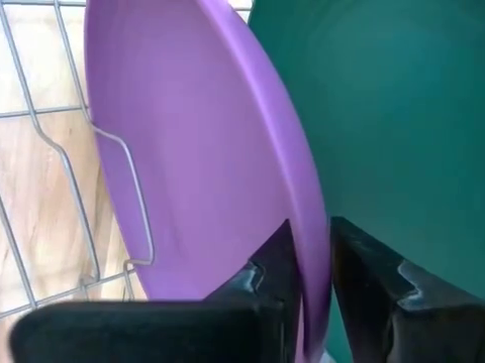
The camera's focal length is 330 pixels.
Input: Quick one: is the purple plate near [189, 97] leftward of the tool tip?
Output: yes
Input: Along the tool's pointing axis, how far past the tip is the purple plate near [189, 97]?
Output: about 5.3 centimetres
Input: up or down, tool frame, gripper line to the purple plate near [189, 97], how far
Output: 4.0 centimetres up
